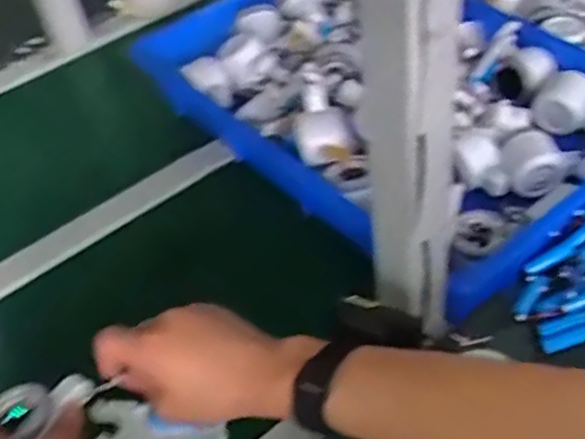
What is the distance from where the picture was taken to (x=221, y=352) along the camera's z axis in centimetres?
48.5

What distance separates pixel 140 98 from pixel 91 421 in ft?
2.215

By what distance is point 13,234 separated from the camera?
4.106 ft

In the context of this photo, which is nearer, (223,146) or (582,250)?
(582,250)

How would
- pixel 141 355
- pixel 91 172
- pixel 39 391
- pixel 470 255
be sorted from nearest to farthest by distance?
pixel 141 355 < pixel 39 391 < pixel 470 255 < pixel 91 172

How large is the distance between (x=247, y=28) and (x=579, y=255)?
0.515 meters

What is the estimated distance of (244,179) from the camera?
2.766 feet

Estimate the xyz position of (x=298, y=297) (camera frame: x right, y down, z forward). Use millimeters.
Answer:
(9, 101, 909)

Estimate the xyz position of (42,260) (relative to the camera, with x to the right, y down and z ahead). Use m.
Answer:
(-0.313, 0.052, 0.907)

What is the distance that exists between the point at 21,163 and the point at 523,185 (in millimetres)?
831

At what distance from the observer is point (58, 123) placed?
1.154 metres

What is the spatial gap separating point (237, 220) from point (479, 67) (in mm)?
345

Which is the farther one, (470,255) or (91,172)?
(91,172)

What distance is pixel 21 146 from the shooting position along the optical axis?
117.0cm

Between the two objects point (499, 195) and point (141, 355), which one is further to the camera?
point (499, 195)

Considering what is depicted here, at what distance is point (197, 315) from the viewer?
0.503m

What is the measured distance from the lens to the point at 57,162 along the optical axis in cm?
119.6

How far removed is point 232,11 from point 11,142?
17.42 inches

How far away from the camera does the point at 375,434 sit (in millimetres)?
420

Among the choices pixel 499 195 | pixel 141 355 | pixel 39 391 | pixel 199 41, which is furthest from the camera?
pixel 199 41

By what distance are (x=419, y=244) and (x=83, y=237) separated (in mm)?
537

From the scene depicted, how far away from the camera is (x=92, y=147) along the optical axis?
1.188m

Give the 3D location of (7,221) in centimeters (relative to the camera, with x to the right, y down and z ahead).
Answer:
(-48.4, 0.4, 123.8)
